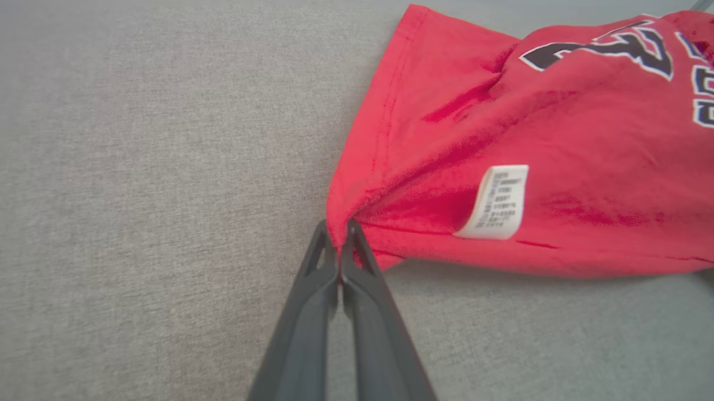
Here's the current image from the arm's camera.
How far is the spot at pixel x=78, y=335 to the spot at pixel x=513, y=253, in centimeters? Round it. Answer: 19 centimeters
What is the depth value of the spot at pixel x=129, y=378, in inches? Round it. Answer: 4 inches
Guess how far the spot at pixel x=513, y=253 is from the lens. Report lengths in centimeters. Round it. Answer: 15 centimeters
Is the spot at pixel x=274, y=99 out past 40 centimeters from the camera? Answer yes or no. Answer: No
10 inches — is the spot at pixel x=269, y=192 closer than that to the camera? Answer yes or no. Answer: Yes
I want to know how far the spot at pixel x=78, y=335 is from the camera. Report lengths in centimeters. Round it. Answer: 11 centimeters
